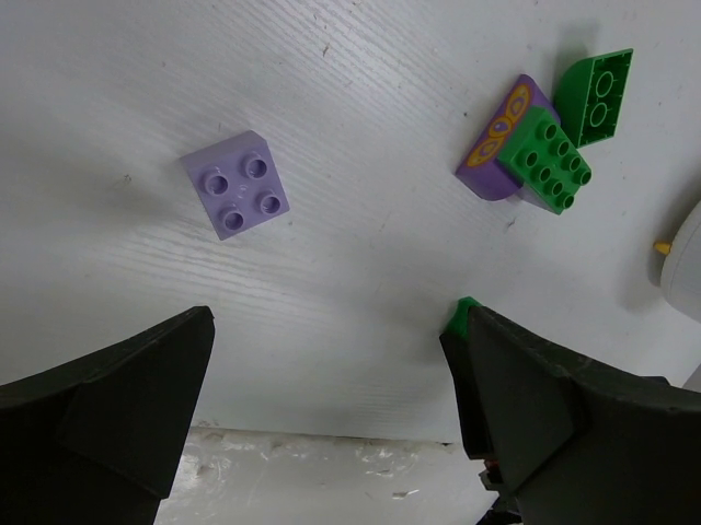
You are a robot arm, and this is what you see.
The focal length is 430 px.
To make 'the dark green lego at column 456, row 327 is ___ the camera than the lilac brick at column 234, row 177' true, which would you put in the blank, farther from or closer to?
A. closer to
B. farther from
B.
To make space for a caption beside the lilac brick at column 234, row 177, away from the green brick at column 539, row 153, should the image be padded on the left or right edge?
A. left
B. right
A.
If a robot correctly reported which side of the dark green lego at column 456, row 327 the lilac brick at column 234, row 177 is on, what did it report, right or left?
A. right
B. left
B.
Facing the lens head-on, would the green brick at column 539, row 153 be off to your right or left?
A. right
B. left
B.
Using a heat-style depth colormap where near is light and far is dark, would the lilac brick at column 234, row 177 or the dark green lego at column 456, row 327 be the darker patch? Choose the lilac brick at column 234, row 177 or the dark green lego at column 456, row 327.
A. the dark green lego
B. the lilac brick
A.
